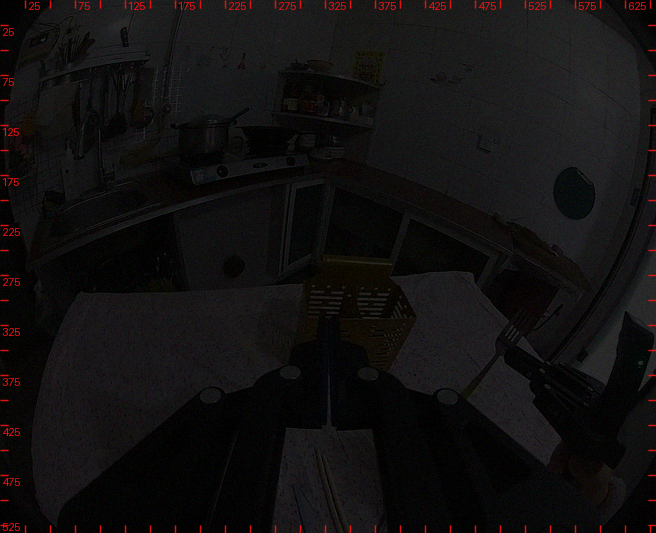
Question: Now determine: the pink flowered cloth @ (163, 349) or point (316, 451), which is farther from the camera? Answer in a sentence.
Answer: The pink flowered cloth @ (163, 349) lies farther out.

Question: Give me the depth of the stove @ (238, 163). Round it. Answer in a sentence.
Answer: The depth is 1.0 meters.

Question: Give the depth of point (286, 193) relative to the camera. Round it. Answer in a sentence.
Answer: It's about 1.2 meters away.

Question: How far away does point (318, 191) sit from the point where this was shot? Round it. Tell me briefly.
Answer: 1.5 meters from the camera.

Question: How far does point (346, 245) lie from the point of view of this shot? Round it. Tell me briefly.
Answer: Roughly 1.6 meters from the viewpoint.

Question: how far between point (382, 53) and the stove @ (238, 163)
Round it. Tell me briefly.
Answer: Estimated: 1.4 meters.

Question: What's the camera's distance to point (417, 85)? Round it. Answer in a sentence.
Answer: I'd say 1.4 meters.

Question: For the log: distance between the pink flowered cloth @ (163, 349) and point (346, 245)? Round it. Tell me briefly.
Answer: approx 1.3 meters

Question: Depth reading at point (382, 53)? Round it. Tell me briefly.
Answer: 1.4 meters, roughly.

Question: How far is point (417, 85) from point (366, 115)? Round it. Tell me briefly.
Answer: About 0.4 meters.

